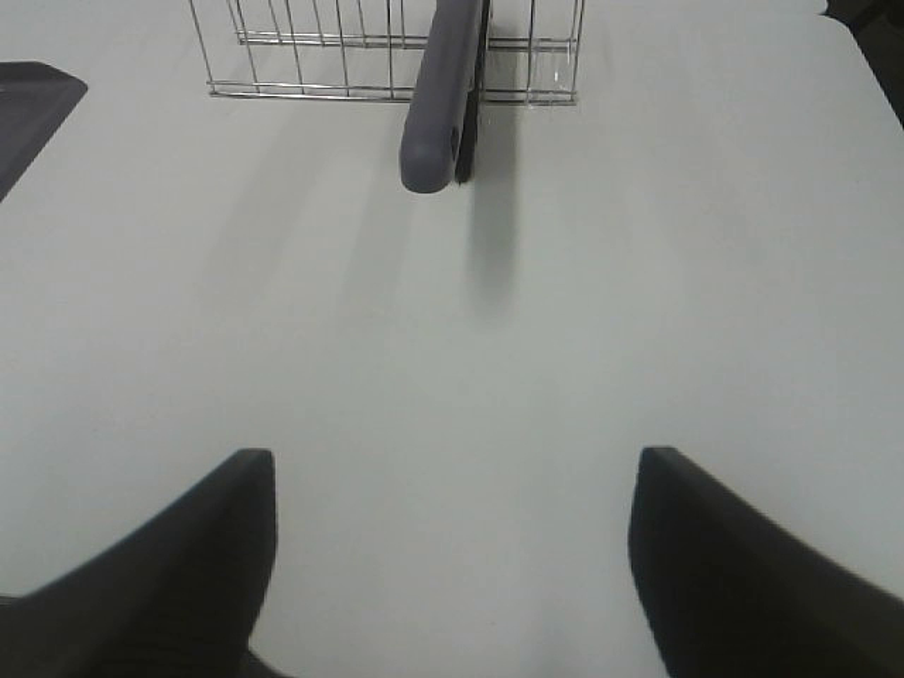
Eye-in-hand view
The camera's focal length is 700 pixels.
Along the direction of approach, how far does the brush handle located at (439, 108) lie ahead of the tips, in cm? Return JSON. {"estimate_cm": 27.3}
